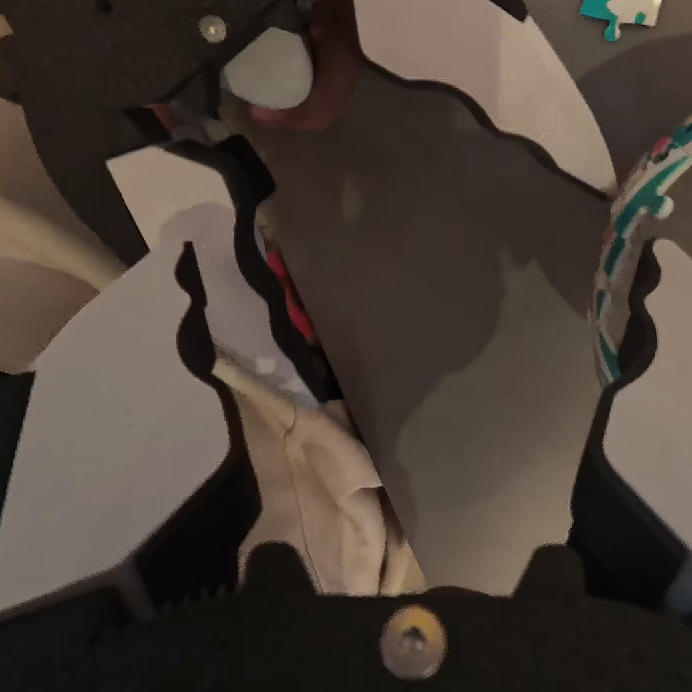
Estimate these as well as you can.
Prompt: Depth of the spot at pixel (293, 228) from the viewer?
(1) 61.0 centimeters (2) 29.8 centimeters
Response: 2

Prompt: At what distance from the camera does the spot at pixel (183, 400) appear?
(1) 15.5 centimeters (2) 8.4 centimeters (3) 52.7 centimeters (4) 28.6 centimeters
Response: 2

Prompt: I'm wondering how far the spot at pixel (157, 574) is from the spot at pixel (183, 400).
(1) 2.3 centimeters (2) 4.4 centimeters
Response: 1

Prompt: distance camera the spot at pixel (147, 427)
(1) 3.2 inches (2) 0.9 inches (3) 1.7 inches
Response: 1

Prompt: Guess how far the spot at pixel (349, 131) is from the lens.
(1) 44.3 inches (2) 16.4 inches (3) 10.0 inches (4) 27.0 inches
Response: 3

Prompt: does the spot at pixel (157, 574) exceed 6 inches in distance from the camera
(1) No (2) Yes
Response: 1

